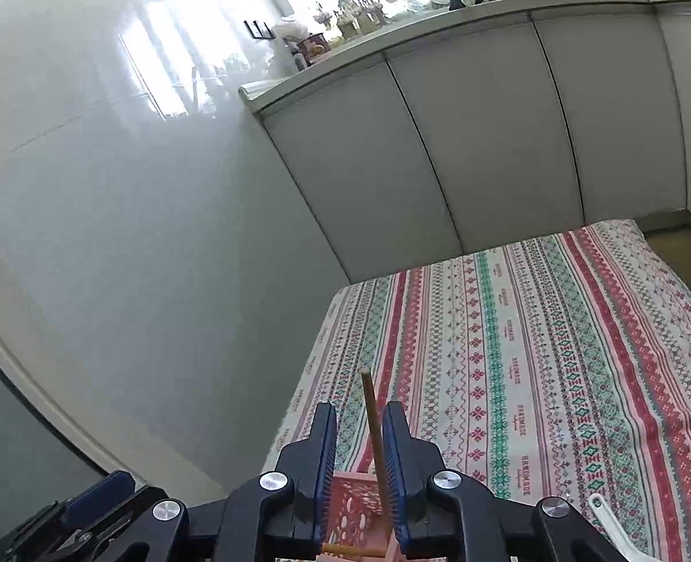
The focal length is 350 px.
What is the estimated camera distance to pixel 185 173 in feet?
2.215

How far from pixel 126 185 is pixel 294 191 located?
22.81 inches

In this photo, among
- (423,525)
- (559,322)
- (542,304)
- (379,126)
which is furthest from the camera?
(379,126)

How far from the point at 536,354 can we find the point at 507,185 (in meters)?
0.676

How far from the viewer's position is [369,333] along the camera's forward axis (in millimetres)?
564

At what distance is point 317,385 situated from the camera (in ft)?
1.703

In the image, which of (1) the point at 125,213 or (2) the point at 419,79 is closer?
(1) the point at 125,213

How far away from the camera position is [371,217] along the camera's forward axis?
1.077 meters

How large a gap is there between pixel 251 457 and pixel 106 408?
403mm

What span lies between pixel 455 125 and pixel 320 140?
1.245 ft

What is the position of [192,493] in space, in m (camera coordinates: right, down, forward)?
(-0.204, 0.269, 0.369)

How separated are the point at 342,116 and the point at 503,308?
2.314ft

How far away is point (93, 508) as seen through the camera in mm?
138

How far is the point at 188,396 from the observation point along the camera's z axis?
1.833 ft

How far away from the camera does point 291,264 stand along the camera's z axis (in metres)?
0.950

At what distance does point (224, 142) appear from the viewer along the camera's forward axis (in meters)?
0.807

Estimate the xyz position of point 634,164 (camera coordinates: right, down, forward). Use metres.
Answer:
(0.822, -0.373, 0.733)

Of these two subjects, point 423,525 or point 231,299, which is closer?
point 423,525

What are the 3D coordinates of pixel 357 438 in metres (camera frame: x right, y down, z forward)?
(0.013, 0.192, 0.403)

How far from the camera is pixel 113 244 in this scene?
495 mm

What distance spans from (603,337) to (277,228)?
2.616 ft

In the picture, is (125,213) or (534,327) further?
(125,213)

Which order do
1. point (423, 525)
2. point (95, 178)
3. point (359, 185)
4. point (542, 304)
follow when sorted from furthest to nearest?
1. point (359, 185)
2. point (95, 178)
3. point (542, 304)
4. point (423, 525)
